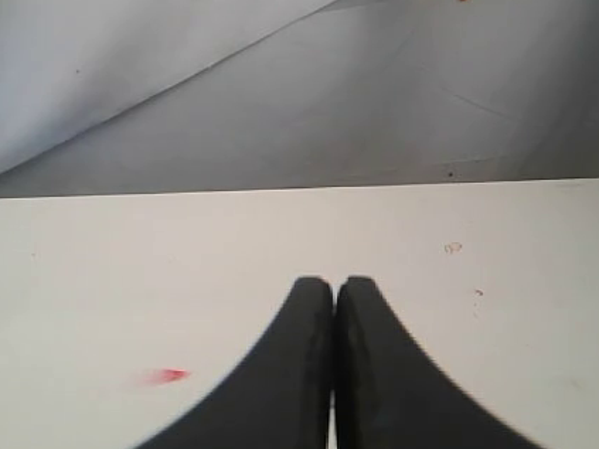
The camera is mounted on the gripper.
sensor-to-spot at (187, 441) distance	69 mm
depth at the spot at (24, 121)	947 mm
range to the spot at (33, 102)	932 mm
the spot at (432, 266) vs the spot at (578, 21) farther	the spot at (578, 21)
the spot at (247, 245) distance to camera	617 mm
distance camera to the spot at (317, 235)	620 mm
